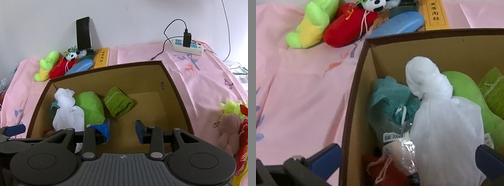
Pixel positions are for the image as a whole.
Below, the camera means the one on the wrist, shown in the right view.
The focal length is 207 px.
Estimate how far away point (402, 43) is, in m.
0.271
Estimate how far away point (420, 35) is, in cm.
26.5
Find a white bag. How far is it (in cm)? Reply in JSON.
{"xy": [445, 133], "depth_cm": 18.2}
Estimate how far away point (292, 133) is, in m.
0.319
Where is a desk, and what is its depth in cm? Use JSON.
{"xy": [293, 83], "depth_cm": 39.2}
